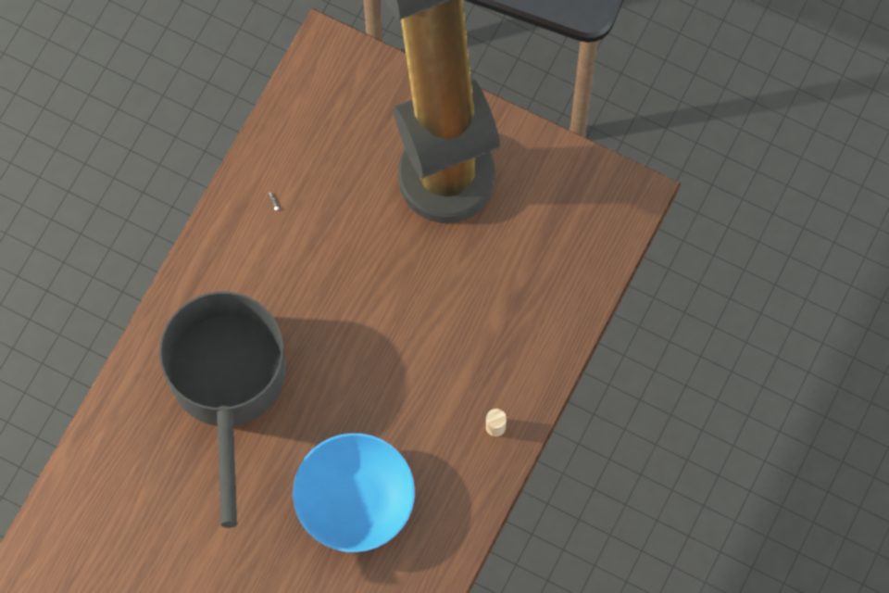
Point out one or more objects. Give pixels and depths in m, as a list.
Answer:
- pot (223,372): 3.578 m

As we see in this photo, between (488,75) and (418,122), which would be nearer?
(418,122)

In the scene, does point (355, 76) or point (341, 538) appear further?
point (355, 76)

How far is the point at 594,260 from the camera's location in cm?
363.4

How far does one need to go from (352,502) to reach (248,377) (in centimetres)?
23.3

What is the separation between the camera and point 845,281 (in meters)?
4.392

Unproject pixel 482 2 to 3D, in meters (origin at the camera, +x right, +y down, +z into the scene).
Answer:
(0.061, -0.468, 4.062)

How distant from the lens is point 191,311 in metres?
3.546

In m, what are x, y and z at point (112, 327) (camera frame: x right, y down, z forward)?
(-0.569, 0.053, 4.369)

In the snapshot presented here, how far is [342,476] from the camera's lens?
3530 mm

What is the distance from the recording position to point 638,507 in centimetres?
426.7

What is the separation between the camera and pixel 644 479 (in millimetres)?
4282

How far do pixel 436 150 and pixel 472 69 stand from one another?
3.612 feet

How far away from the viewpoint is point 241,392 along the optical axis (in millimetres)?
3569

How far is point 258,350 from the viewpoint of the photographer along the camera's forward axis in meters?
3.588

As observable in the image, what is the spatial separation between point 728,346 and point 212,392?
112.9 cm

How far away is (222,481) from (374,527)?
230mm

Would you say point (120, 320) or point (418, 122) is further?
point (120, 320)
